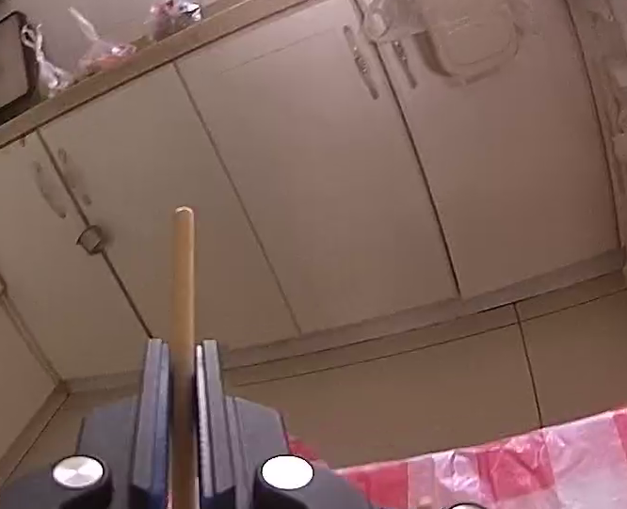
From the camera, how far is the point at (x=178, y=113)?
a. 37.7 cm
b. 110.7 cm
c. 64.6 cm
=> b
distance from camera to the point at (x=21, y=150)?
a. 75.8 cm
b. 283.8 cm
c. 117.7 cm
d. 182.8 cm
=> c
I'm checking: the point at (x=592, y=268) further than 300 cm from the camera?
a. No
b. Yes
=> a
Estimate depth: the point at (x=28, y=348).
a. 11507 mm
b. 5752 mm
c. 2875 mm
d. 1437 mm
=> d
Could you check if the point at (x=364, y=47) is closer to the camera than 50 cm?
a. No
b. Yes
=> a
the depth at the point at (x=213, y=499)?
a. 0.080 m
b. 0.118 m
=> a
